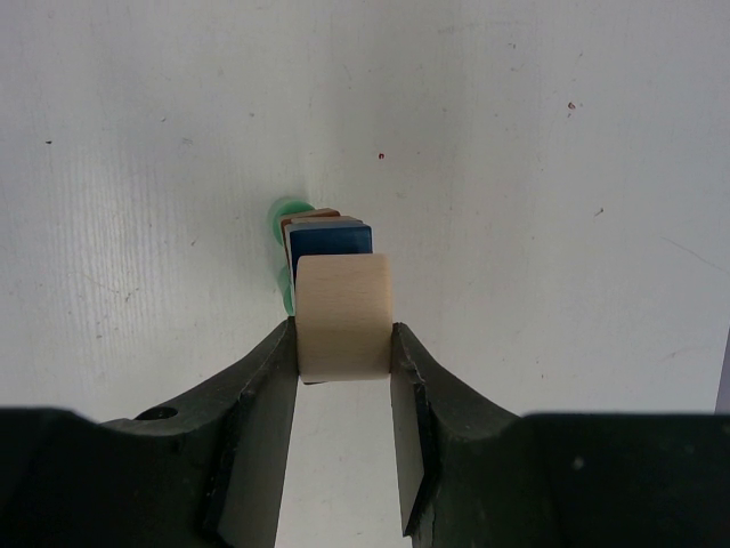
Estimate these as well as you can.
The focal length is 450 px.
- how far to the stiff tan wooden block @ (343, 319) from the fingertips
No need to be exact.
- About 0.01 metres straight-line.
